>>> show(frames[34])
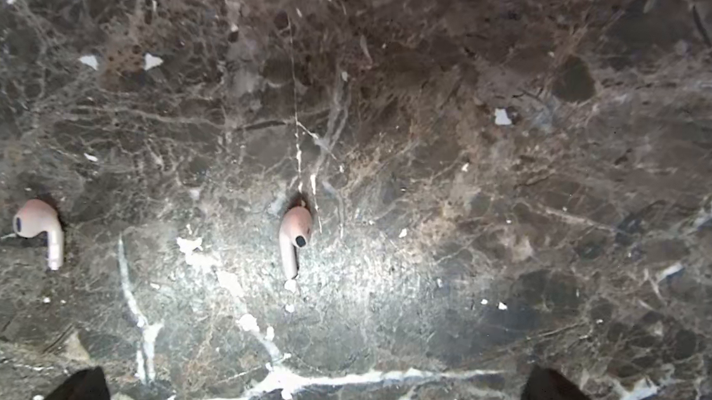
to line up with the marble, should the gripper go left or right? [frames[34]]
right

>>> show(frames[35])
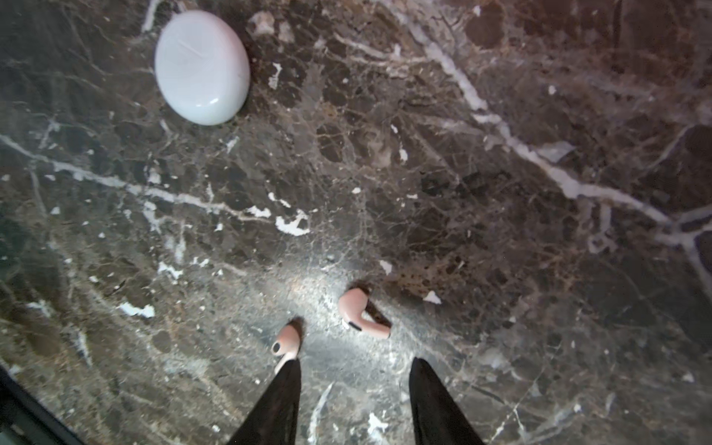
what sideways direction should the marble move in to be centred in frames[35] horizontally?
right

